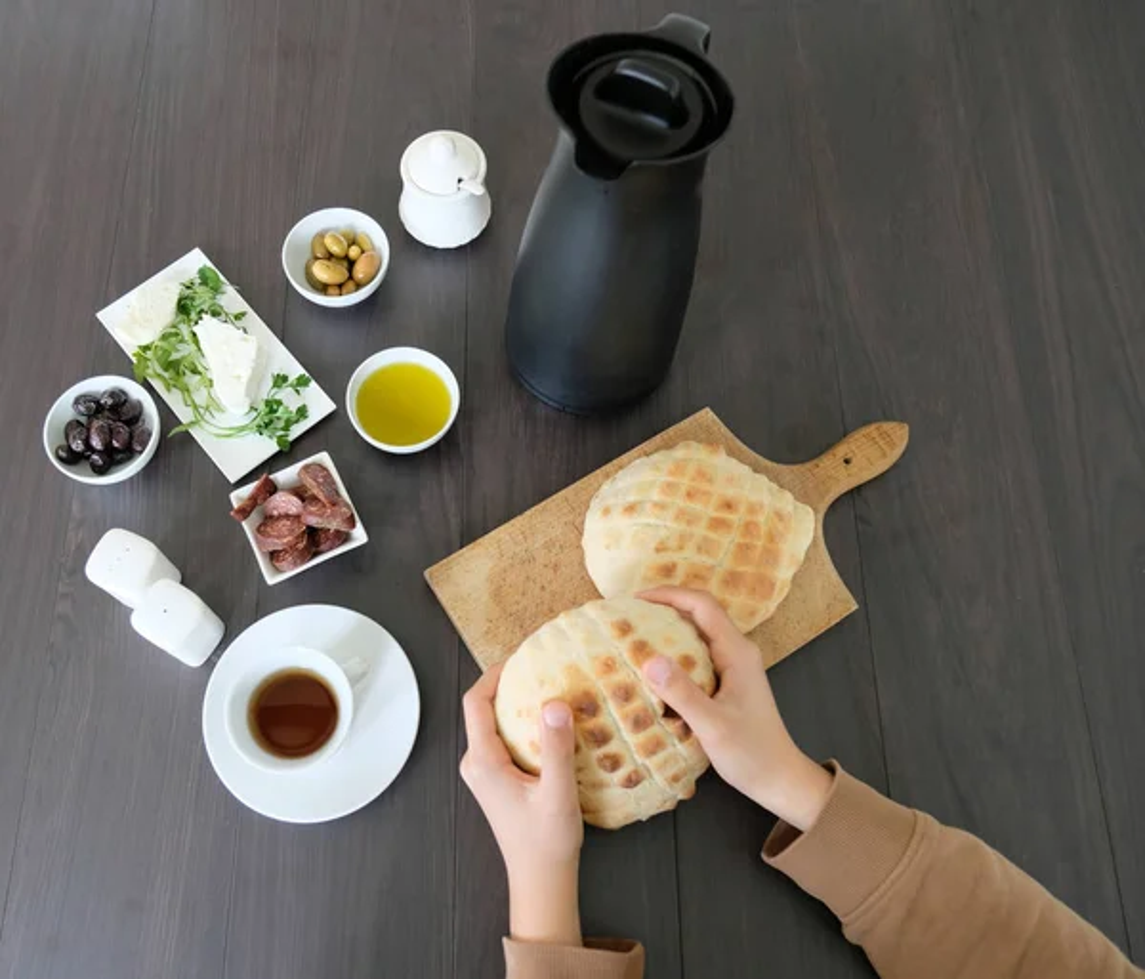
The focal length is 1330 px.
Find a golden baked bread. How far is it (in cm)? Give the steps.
Position in the image: (609, 705)
Endpoints: (571, 611), (653, 813)
Size in pixels = sqrt((653 - 571)^2 + (813 - 611)^2) = 218 px
Physical size: about 13.4 cm
Depth = focal length * physical size / size in pixels = 1330 * 13.4 / 218 = 81.8 cm
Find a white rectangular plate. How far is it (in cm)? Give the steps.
Position in the image: (271, 363)
Endpoints: (153, 275), (275, 451)
Size in pixels = sqrt((275 - 153)^2 + (451 - 275)^2) = 214 px
Physical size: about 15.8 cm
Depth = focal length * physical size / size in pixels = 1330 * 15.8 / 214 = 98.2 cm
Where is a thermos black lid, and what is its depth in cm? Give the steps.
Position in the image: (642, 94)
Endpoints: (550, 96), (729, 90)
Size in pixels = sqrt((729 - 550)^2 + (96 - 90)^2) = 179 px
Physical size: about 10.7 cm
Depth = focal length * physical size / size in pixels = 1330 * 10.7 / 179 = 79.5 cm
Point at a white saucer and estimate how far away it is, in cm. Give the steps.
Position in the image: (363, 739)
Endpoints: (270, 817), (371, 621)
Size in pixels = sqrt((371 - 270)^2 + (817 - 621)^2) = 220 px
Physical size: about 15.1 cm
Depth = focal length * physical size / size in pixels = 1330 * 15.1 / 220 = 91.3 cm
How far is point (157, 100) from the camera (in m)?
1.10
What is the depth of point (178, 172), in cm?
107.5
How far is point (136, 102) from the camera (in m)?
1.10
